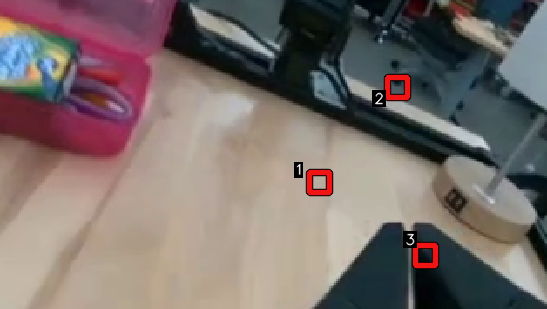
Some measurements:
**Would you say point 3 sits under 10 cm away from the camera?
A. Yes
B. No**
A

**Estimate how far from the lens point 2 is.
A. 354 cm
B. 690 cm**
A

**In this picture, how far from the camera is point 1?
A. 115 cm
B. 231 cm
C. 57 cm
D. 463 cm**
C

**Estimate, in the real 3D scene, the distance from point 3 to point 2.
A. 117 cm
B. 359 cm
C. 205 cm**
B

